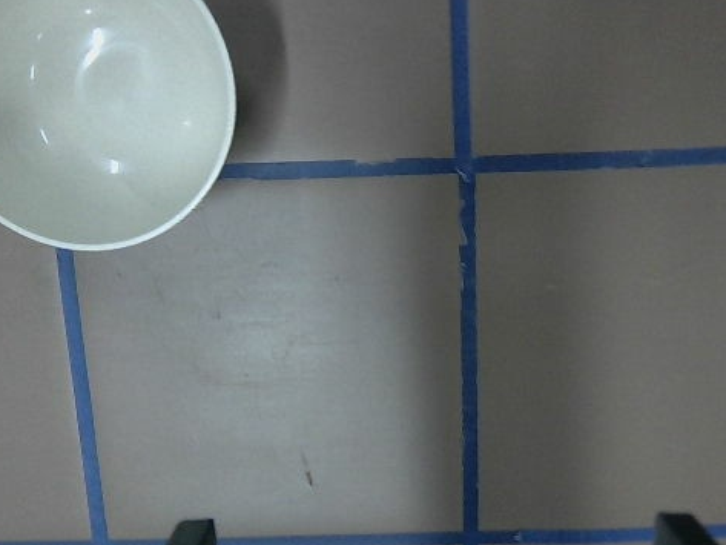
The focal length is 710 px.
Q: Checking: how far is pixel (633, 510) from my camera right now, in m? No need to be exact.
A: 0.46
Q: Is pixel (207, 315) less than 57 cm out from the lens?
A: Yes
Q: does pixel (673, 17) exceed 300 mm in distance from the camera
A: Yes
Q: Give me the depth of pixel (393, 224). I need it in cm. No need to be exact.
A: 42
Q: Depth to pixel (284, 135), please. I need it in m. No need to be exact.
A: 0.41
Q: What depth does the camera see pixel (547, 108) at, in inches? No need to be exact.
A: 16
